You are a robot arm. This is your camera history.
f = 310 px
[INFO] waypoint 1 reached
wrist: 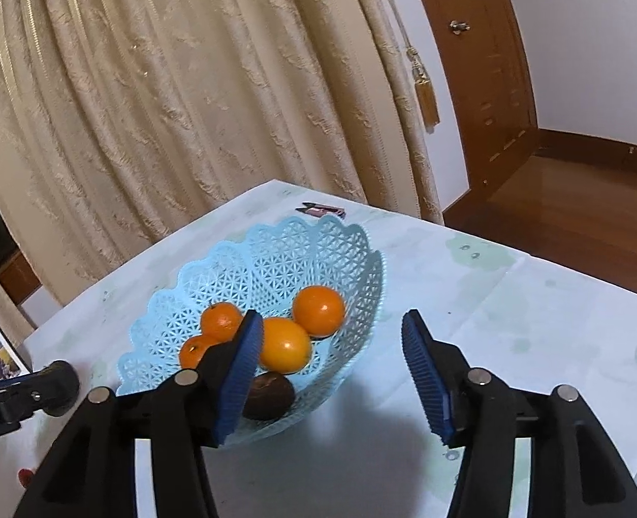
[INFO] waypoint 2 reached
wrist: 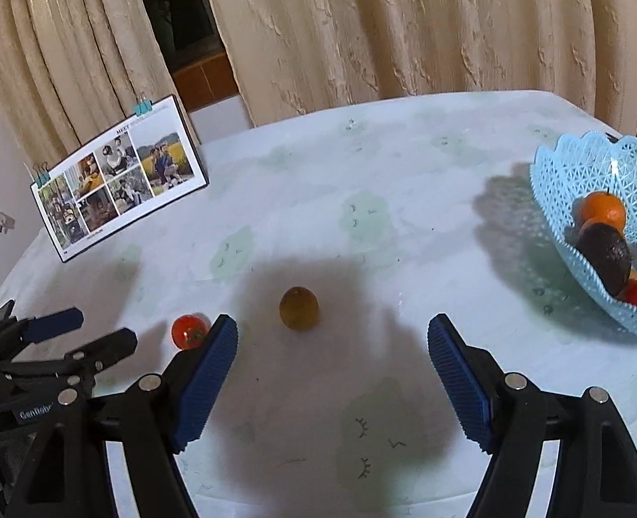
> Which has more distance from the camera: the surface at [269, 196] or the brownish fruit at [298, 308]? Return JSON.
{"answer": "surface at [269, 196]"}
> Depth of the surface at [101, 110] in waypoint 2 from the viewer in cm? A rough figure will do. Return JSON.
{"answer_cm": 54}
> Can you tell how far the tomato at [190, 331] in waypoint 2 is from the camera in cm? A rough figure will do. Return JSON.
{"answer_cm": 20}
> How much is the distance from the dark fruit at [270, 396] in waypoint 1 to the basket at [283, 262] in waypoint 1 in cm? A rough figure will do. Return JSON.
{"answer_cm": 14}
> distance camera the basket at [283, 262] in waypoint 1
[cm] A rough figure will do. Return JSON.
{"answer_cm": 29}
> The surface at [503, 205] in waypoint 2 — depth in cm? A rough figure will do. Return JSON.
{"answer_cm": 23}
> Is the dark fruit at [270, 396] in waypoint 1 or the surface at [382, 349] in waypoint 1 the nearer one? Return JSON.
{"answer": "dark fruit at [270, 396] in waypoint 1"}
